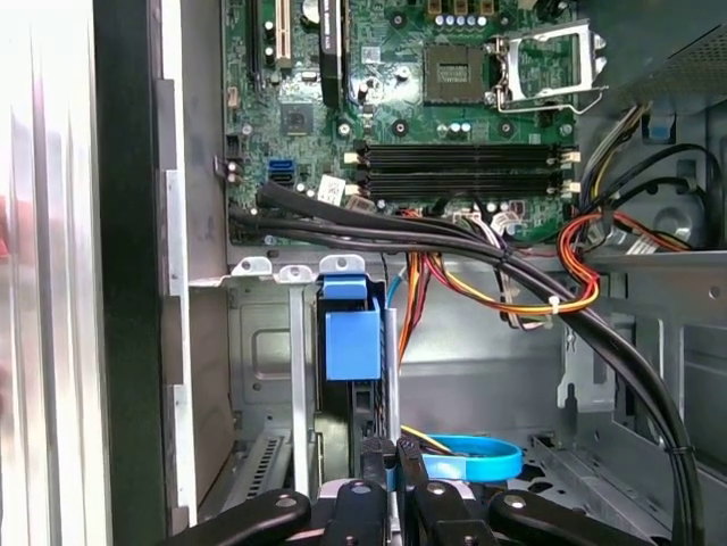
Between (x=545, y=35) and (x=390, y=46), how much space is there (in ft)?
0.353

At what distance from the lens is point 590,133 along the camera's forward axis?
32.8 centimetres

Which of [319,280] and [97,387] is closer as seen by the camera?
[319,280]

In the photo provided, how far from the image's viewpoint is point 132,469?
6.02 inches

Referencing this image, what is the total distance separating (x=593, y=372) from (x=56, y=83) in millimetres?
413

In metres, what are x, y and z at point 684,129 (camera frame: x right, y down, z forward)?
(0.239, -0.111, 0.331)

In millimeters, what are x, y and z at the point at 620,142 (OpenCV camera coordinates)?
(178, -93, 308)

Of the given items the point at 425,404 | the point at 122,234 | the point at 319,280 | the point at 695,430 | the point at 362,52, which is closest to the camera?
the point at 122,234

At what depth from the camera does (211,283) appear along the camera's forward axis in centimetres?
17.1

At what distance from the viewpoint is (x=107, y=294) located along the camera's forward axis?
0.151 meters

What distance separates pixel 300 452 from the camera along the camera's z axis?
0.177 metres

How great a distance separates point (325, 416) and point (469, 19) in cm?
28.2

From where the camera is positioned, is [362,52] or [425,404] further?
[425,404]

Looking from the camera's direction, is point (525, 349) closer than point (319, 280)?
No

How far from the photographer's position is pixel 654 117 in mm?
328

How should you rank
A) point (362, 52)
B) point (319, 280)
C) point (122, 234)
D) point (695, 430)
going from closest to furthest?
point (122, 234), point (319, 280), point (695, 430), point (362, 52)

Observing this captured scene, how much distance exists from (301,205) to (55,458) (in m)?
0.269

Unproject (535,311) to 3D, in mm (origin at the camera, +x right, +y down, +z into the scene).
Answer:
(89, 17, 233)

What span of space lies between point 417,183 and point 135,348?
0.694ft

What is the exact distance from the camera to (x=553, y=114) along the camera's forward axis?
0.311 metres

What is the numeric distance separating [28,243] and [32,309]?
0.155 feet

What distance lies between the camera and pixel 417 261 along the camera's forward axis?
257 mm

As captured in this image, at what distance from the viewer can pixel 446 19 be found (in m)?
0.309
